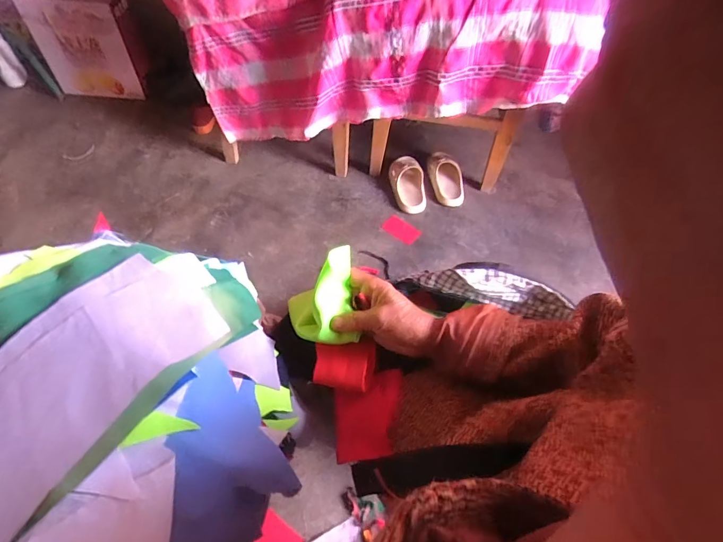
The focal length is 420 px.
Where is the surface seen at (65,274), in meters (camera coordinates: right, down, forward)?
(-0.257, 0.003, 0.360)

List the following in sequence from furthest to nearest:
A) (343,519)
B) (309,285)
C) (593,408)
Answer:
(309,285), (343,519), (593,408)

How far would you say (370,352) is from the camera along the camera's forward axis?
18.41 inches

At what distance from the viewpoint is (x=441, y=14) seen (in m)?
0.80

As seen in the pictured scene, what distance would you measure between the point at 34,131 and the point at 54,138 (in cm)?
11.3

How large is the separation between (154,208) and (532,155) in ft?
3.81

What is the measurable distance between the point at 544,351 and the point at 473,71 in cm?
68.5

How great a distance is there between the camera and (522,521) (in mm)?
153

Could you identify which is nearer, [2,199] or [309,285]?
[309,285]

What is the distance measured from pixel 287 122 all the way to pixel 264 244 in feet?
1.07

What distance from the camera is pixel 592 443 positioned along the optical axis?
25.1cm

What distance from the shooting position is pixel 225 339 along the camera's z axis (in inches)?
15.42

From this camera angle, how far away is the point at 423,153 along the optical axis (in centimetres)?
148.4

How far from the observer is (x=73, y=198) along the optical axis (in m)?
1.16

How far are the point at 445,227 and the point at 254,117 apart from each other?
60.2 cm

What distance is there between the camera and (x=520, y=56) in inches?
32.96

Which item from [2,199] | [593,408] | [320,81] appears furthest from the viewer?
[2,199]

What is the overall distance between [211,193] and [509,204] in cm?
87.2

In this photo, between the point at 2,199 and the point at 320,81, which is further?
the point at 2,199

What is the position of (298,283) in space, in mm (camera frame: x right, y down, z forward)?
(-157, 31, 1038)

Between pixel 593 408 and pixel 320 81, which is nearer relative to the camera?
pixel 593 408

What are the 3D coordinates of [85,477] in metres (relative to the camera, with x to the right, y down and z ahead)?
(-0.193, 0.145, 0.291)

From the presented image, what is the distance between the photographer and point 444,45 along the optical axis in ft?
2.74
